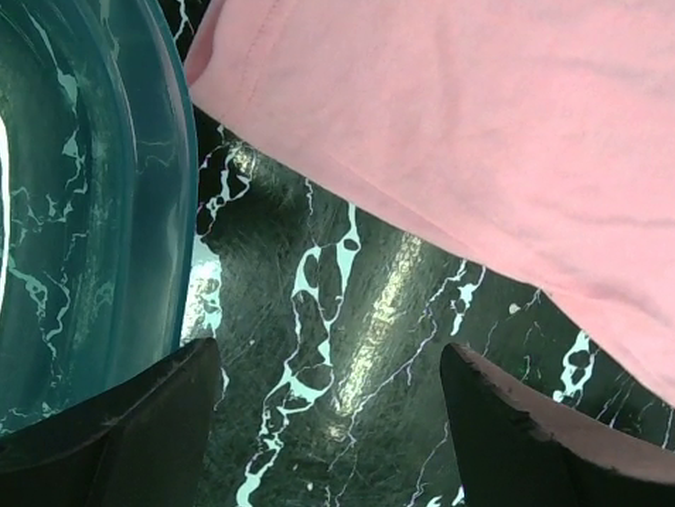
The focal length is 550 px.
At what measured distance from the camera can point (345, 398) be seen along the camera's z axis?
0.831ft

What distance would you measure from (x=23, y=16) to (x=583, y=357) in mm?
297

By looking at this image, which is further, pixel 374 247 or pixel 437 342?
pixel 437 342

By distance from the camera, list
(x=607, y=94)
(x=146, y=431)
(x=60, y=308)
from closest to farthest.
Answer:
(x=146, y=431) → (x=60, y=308) → (x=607, y=94)

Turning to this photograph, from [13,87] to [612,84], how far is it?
0.796ft

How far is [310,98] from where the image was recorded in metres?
0.210

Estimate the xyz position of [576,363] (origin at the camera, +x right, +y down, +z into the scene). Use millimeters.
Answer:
(133, 61, 302)

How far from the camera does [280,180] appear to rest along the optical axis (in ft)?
0.705

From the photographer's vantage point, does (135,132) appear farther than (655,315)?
No

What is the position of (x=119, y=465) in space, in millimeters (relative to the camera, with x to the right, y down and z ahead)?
(-34, 33, 83)

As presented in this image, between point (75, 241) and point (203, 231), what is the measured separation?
1.75 inches

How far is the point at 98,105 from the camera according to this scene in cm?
18.6

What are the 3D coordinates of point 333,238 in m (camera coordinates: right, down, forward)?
(-0.002, -0.006, 0.229)

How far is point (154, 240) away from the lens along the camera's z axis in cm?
20.2

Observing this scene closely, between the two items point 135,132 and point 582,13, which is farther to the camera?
point 582,13

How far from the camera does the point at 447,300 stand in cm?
25.8

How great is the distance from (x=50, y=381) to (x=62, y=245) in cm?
5.3

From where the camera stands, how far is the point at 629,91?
0.853ft

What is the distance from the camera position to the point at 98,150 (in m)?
0.189

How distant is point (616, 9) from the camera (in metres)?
0.246

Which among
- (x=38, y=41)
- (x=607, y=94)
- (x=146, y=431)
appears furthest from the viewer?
(x=607, y=94)

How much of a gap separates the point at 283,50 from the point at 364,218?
7.2 cm

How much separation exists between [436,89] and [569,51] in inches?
2.62
